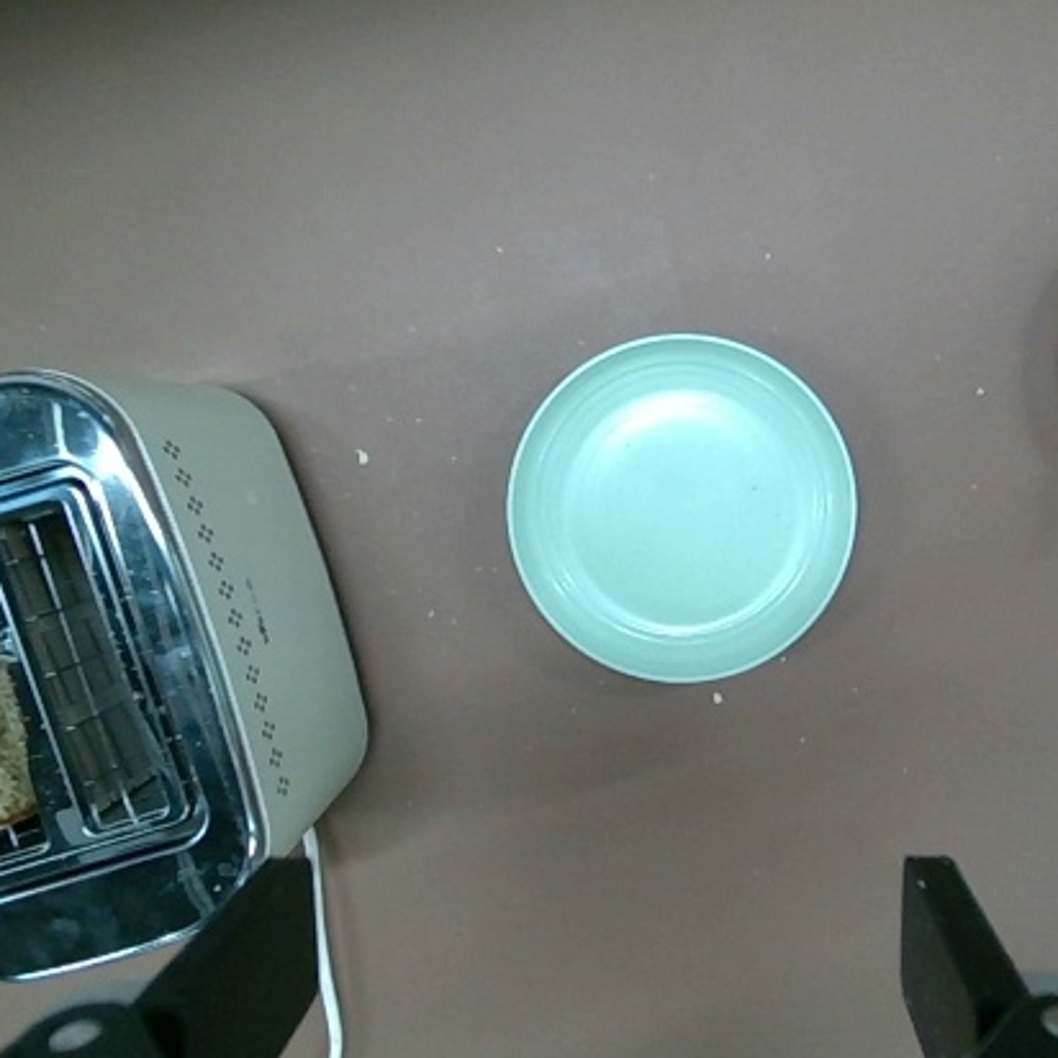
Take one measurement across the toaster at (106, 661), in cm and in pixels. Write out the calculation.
Actual size ≈ 24.4 cm
Opposite edges: (58, 373), (155, 946)
Size in pixels = √((155 − 58)² + (946 − 373)²) = 581 px
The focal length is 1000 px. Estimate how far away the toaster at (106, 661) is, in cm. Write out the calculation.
Distance from the camera = focal length × actual size ÷ size in pixels = 1000 × 24.4 ÷ 581 = 42.0 cm
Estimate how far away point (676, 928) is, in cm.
61.1
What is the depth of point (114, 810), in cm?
42.0
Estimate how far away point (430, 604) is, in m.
0.593
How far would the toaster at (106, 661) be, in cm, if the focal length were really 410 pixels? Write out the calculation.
Distance from the camera = focal length × actual size ÷ size in pixels = 410 × 24.4 ÷ 581 = 17.2 cm
